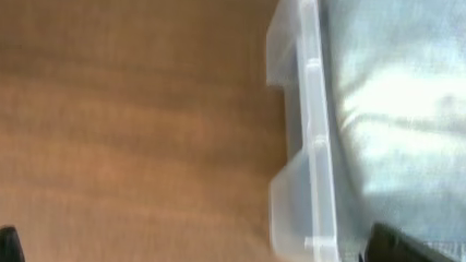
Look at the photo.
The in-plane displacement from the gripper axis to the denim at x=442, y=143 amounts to 17.3 cm right and 5.2 cm down.
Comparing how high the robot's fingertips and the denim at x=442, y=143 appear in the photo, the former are lower.
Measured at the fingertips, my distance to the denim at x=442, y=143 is 23.0 cm.
